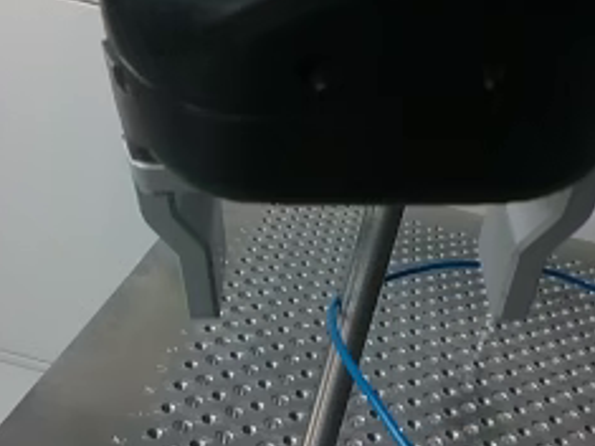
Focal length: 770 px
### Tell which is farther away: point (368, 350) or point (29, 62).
Point (29, 62).

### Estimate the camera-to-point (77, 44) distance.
1197 mm or so.

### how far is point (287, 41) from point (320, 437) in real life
Around 210 mm.

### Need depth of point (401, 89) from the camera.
Its depth is about 83 mm.

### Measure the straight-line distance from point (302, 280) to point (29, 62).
About 866 mm apart.

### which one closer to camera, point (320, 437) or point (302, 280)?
It looks like point (320, 437) is nearer.

